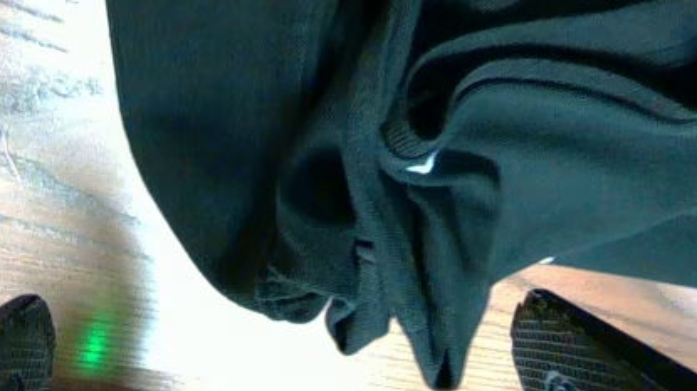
### Please say distance from gripper finger tip until the black garment near (393, 12). Use cm. Just the number.
9.9

